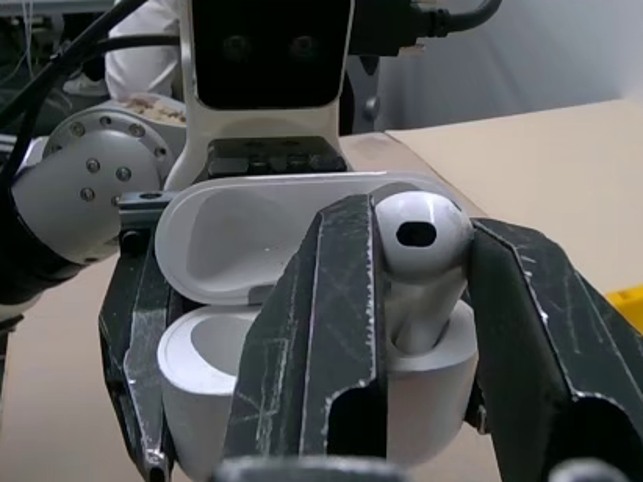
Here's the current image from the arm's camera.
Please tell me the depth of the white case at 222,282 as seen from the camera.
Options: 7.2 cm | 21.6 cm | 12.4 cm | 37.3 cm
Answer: 12.4 cm
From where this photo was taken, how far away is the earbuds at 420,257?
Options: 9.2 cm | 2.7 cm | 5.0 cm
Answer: 9.2 cm
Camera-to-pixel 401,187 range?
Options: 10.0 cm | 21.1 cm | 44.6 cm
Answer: 10.0 cm
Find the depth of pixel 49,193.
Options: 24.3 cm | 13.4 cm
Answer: 24.3 cm
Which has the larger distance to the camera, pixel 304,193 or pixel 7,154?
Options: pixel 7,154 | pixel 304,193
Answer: pixel 7,154
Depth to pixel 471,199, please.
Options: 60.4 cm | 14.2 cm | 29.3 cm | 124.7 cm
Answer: 60.4 cm
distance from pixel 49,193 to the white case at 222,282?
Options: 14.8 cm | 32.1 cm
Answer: 14.8 cm
